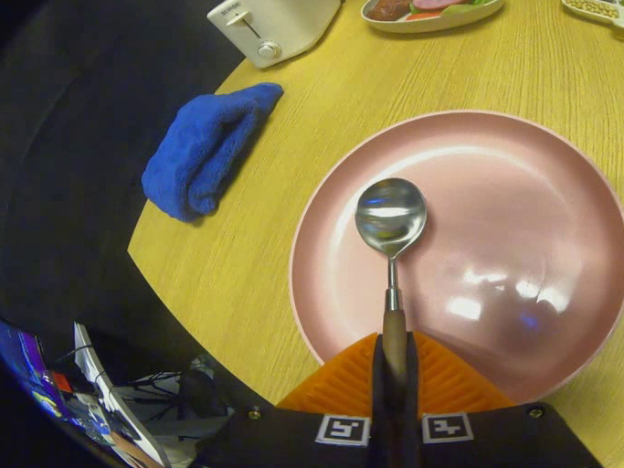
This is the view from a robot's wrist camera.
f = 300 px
What's the camera's distance to the pink plate near (538, 200)?
Answer: 13.0 cm
I'm trying to tell which is farther from the camera, pixel (356, 316) or pixel (609, 260).
Answer: pixel (356, 316)
Of the two, pixel (410, 275) and pixel (500, 378), which one is farther back?
Answer: pixel (410, 275)
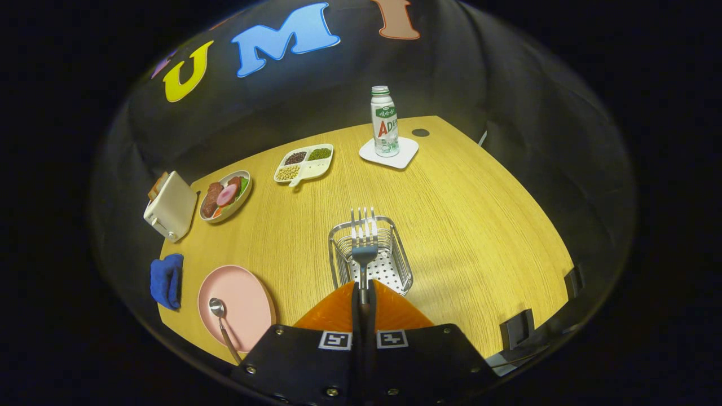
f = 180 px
What's the camera's distance to the white coaster near (406, 157)?
Answer: 41.6 cm
I'm trying to tell which is farther from the camera, the white divided tray near (304, 163) or the bottle near (384, 120).
Answer: the white divided tray
Of the two, pixel (230, 104) and the yellow wood-grain table near (463, 225), which one is farther back?
Answer: pixel (230, 104)
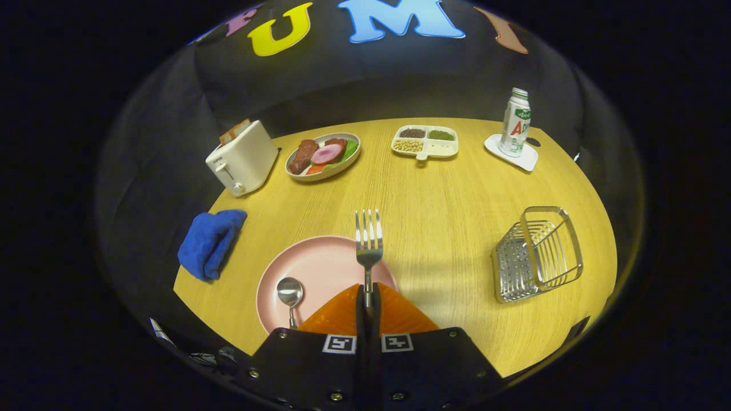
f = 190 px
What's the camera's distance to the pink plate near (320, 260)?
Answer: 25.0 cm
I'm trying to tell which is farther from the camera, the silver spoon near (290, 293) or the yellow wood-grain table near (445, 194).
Answer: the yellow wood-grain table
Of the two, pixel (444, 240) and pixel (320, 330), which one is farther back?
Answer: pixel (444, 240)
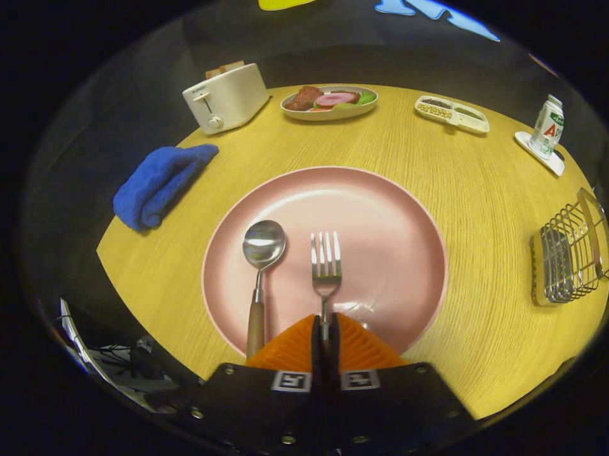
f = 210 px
What's the camera's distance to the pink plate near (386, 215)?
Answer: 17.5 cm
I'm trying to tell which is farther from the camera, the metal fork near (326, 263) or the white toaster near (225, 98).
Answer: the white toaster
Of the two, the spoon near (262, 253) and the folded blue cloth near (160, 183), which one is farther back?
Answer: the folded blue cloth
